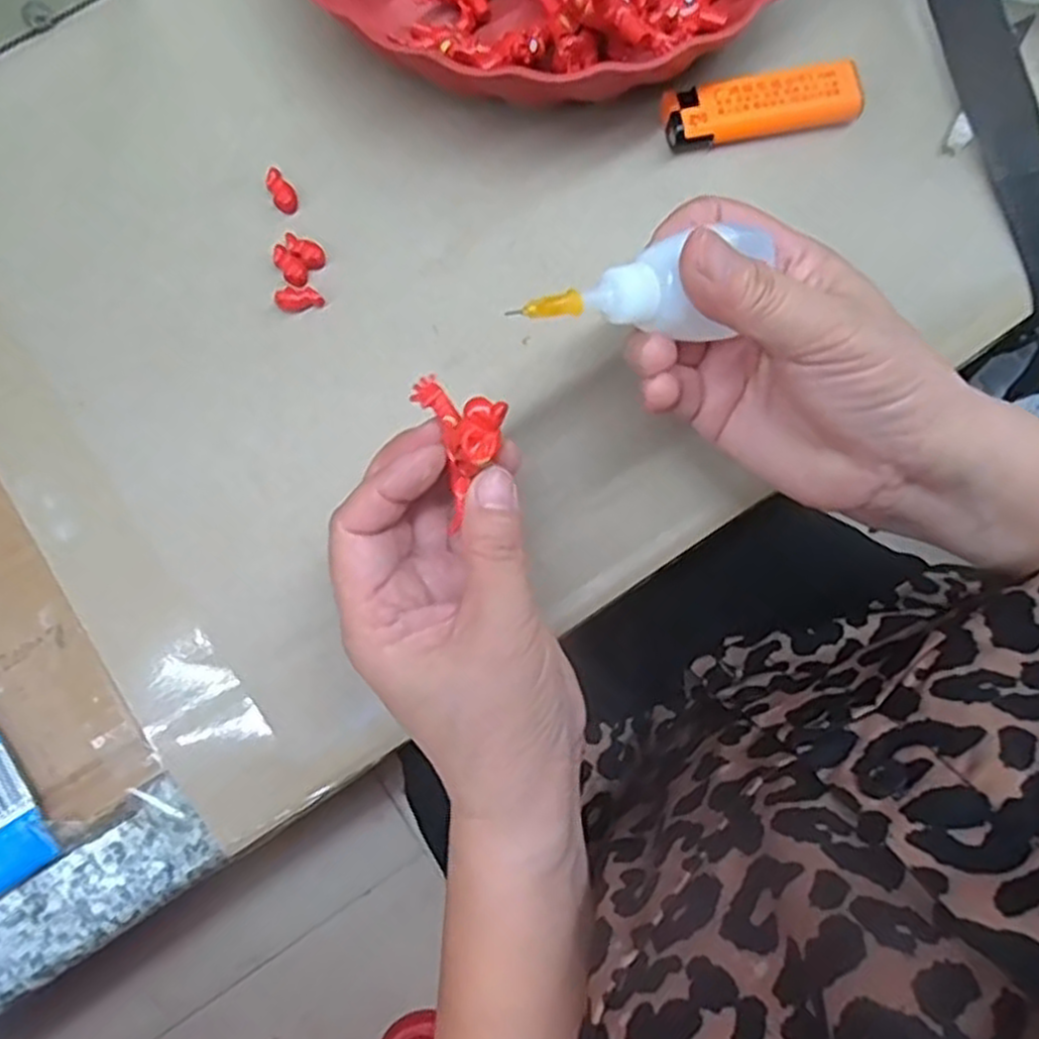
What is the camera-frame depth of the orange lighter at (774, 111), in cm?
32.3
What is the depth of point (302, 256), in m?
0.31
